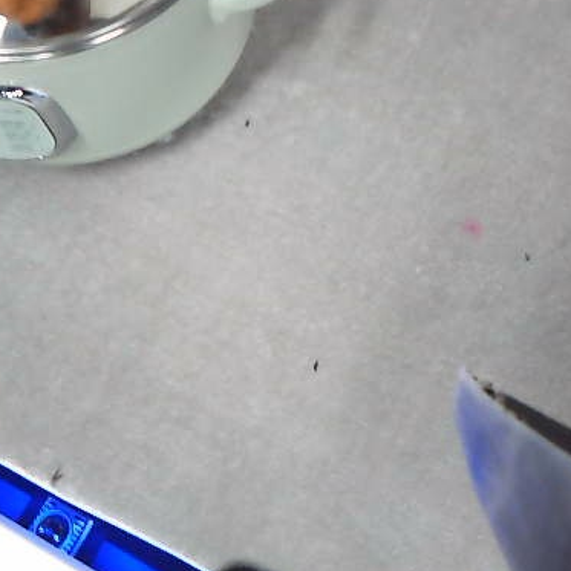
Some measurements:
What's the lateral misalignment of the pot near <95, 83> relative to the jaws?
Left by 2.7 in.
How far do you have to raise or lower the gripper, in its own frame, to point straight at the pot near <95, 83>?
Up by 1.1 in.
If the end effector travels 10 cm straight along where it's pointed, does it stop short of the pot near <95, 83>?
Yep.
